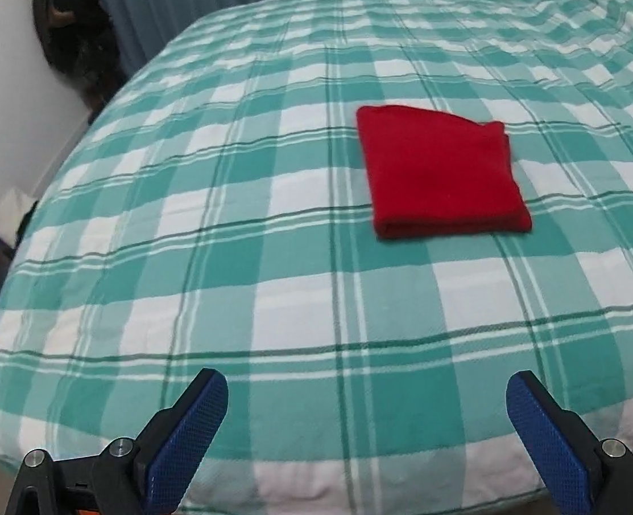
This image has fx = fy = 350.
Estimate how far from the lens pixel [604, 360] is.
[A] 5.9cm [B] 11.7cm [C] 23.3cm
[C]
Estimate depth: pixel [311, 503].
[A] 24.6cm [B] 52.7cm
[A]
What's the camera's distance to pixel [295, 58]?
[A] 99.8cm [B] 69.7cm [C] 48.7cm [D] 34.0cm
[B]
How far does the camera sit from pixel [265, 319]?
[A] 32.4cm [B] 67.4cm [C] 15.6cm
[A]
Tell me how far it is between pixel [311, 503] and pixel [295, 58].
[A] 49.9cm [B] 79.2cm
[B]
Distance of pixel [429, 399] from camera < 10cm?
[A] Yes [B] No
[B]
